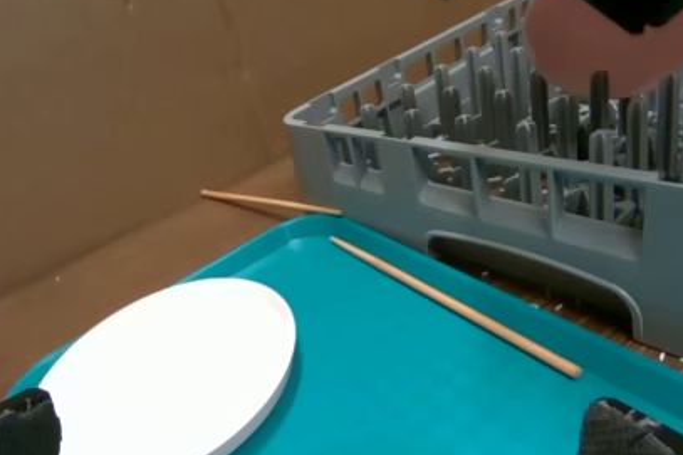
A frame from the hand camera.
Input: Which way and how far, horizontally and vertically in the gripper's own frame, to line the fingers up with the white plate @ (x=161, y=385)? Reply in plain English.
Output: To line the gripper up with the white plate @ (x=161, y=385) in its own frame, it should move 10.8 cm left and 18.5 cm down.
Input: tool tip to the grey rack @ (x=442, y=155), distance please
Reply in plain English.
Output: The grey rack is located 32.1 cm from the end effector's fingertips.
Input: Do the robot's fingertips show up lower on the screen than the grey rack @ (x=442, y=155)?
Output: Yes.
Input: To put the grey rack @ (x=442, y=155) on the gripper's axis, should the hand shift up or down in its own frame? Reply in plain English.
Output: In the end effector's frame, the vertical direction toward the grey rack @ (x=442, y=155) is down.
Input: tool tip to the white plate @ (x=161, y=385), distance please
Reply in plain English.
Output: The white plate @ (x=161, y=385) is located 30.1 cm from the end effector's fingertips.
